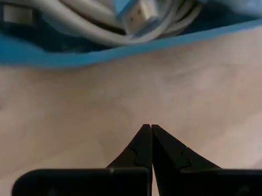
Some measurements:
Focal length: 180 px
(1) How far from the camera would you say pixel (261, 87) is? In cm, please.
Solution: 18.2 centimeters
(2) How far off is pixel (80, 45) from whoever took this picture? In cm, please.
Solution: 11.3 centimeters
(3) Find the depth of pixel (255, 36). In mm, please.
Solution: 181 millimeters
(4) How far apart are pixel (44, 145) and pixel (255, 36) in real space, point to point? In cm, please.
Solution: 21.9 centimeters
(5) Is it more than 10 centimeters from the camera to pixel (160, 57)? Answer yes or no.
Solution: yes
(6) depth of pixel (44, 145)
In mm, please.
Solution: 111 millimeters
